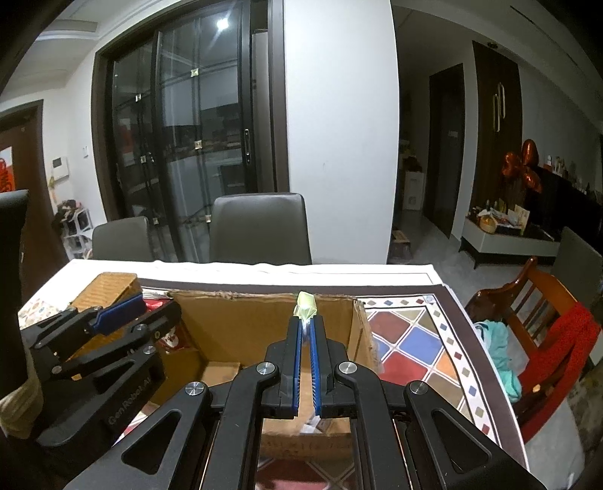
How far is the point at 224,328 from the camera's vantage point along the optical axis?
27.5cm

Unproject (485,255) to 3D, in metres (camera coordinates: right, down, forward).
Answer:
(1.750, -0.040, 1.751)

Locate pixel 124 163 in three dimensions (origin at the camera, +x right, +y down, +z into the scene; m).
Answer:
(-1.445, -0.771, 1.328)

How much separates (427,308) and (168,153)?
166.2 centimetres

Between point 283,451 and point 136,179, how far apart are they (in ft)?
6.492

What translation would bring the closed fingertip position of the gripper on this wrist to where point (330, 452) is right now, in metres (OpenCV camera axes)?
(0.021, 0.132, 0.021)

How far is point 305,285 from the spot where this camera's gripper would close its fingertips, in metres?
0.389

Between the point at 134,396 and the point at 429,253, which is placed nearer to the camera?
the point at 134,396

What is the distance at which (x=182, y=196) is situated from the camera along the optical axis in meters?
1.430

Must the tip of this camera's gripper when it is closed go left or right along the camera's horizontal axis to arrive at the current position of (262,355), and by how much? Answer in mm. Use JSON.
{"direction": "left", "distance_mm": 59}

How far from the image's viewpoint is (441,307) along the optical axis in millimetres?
427

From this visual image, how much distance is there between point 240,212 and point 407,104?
3.671 meters

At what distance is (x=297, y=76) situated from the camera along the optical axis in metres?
0.917

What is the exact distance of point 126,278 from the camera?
0.384m

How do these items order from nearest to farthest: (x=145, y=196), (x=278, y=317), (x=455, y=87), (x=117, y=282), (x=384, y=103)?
(x=278, y=317), (x=117, y=282), (x=384, y=103), (x=145, y=196), (x=455, y=87)

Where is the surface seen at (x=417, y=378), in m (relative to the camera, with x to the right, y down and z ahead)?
(0.172, 0.181, 0.291)

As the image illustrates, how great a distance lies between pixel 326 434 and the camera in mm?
120

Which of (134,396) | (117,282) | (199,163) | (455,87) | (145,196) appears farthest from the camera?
(455,87)

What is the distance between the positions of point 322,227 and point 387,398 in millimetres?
1292

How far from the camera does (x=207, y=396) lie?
0.064m

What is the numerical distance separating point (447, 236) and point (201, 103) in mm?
2790

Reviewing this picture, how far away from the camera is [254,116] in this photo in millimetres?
1131

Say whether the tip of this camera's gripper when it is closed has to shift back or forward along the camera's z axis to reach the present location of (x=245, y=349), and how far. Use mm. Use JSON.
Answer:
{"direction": "forward", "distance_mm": 165}

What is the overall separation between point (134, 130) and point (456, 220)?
317.7 cm

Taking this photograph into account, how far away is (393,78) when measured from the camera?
2.859 ft

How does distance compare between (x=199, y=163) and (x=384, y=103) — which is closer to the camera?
(x=384, y=103)

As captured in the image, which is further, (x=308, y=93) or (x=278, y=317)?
(x=308, y=93)
